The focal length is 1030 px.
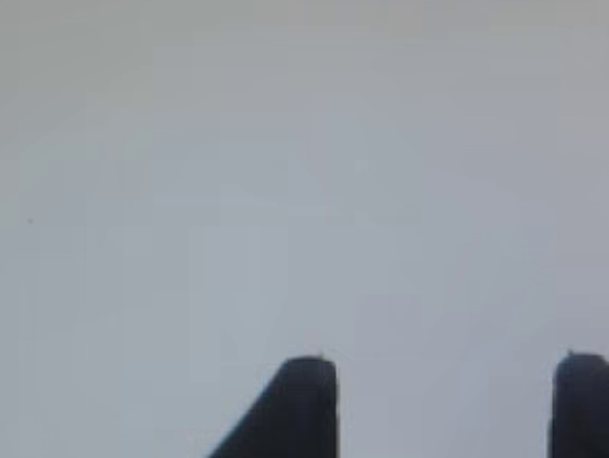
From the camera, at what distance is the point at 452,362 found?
368 mm

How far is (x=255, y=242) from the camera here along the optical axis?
1.350 feet

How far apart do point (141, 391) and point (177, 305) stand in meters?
0.036

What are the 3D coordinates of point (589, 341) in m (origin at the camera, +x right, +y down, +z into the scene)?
(0.101, 0.040, 0.364)

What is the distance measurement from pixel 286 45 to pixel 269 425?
0.386 metres

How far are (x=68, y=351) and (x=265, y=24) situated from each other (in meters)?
0.177

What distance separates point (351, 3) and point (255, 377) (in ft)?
0.638

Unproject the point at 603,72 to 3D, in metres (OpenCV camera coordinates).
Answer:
(0.130, -0.068, 0.434)

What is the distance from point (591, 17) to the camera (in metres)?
0.454

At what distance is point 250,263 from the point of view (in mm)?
406

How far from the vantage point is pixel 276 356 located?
381 mm

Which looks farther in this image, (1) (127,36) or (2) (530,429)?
(1) (127,36)

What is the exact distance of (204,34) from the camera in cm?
48.5

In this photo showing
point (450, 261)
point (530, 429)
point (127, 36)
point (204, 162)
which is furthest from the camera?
point (127, 36)

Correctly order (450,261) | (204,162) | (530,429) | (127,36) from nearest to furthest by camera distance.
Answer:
(530,429), (450,261), (204,162), (127,36)

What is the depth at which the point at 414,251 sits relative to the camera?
39.7 centimetres

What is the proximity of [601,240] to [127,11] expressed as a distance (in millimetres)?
253

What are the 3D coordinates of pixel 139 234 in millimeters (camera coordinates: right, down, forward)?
(-65, 2, 423)

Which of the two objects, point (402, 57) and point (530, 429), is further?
point (402, 57)

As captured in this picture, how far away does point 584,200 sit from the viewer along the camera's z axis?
39.8 cm

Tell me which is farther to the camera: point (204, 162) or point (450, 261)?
point (204, 162)

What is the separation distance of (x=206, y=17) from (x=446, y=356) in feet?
0.698

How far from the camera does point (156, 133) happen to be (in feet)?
1.486
